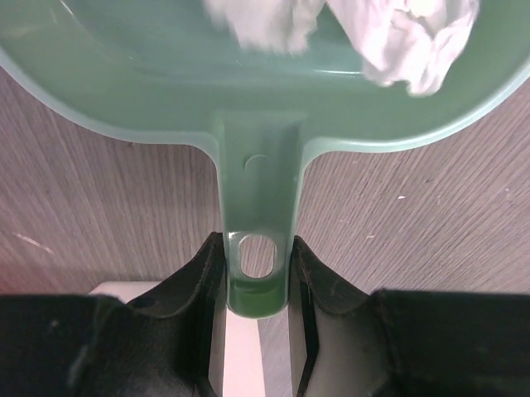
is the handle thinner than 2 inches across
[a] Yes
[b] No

a

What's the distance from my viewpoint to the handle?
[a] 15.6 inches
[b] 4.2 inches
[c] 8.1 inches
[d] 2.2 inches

b

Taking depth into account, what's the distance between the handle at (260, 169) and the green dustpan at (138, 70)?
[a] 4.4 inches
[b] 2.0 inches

b

